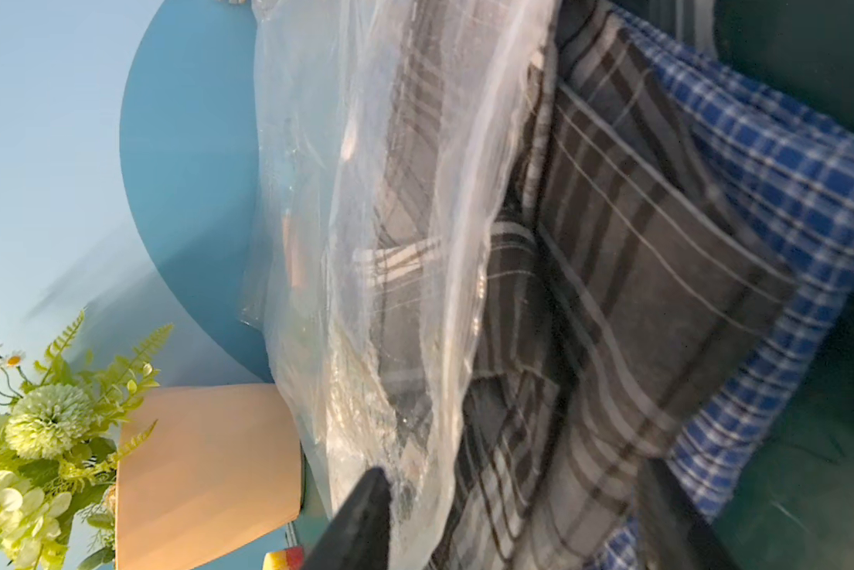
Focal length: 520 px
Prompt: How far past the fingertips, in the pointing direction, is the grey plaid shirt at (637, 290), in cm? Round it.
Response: 3 centimetres

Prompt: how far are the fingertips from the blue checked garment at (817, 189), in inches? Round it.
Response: 3 inches

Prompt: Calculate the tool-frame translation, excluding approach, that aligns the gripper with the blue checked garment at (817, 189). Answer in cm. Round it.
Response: 6 centimetres right, 5 centimetres up

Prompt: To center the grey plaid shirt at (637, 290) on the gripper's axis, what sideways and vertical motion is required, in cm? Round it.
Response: 3 centimetres right, 3 centimetres up

